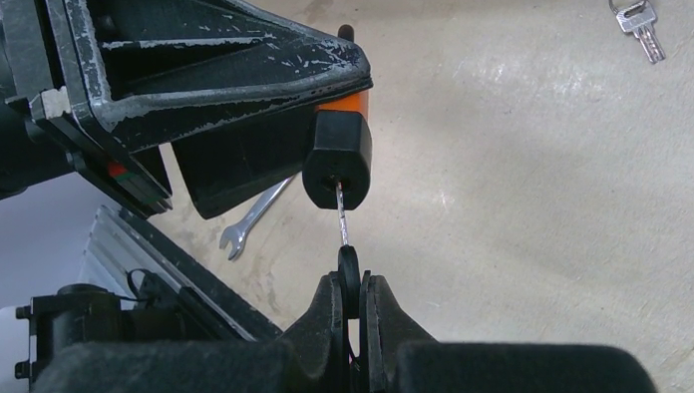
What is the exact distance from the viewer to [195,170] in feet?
0.600

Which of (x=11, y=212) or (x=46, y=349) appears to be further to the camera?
(x=11, y=212)

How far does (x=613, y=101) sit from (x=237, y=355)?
292 millimetres

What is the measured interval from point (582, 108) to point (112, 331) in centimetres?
42.4

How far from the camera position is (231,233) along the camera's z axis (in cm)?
46.3

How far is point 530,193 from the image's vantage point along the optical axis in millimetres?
280

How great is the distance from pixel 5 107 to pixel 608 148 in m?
0.291

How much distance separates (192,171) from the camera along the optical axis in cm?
18.3

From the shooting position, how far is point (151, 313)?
45.5cm

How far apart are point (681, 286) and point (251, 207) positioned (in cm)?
36.0

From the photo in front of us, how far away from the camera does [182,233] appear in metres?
0.529

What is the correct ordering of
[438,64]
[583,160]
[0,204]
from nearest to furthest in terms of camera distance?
[583,160] < [438,64] < [0,204]

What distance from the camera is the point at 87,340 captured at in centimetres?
37.5

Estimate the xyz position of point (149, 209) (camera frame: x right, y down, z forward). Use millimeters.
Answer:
(-77, 5, 172)

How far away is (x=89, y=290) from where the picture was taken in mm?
400

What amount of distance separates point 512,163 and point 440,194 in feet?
0.185

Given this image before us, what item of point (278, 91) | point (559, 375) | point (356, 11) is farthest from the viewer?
point (356, 11)

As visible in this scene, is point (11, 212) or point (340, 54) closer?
point (340, 54)

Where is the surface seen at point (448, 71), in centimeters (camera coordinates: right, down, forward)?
(7.9, -9.8, 33.5)

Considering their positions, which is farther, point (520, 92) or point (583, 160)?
point (520, 92)

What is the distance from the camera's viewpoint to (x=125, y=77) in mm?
134

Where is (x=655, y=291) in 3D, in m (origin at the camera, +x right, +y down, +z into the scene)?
(0.170, 0.052, 0.229)

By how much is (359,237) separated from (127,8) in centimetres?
25.1
